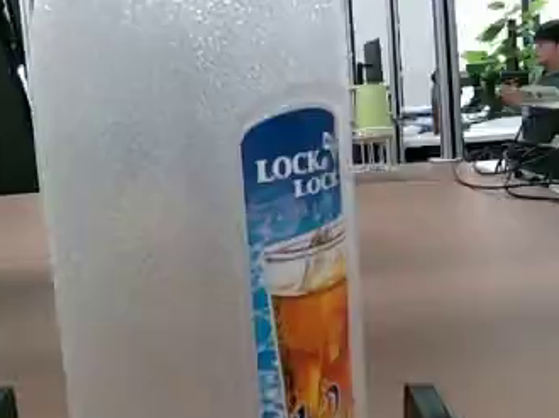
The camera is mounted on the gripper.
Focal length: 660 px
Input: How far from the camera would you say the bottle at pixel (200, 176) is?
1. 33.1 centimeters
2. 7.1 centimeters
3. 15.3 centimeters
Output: 3
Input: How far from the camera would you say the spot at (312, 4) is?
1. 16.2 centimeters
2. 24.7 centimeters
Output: 1
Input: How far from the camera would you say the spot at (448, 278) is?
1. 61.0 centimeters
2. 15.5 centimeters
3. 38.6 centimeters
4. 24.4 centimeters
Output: 1
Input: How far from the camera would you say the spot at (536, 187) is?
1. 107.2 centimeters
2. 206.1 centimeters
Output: 1
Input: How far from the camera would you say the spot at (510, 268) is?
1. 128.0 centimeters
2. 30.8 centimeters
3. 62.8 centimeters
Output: 3
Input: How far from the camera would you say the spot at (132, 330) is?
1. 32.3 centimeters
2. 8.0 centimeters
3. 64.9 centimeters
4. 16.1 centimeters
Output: 4
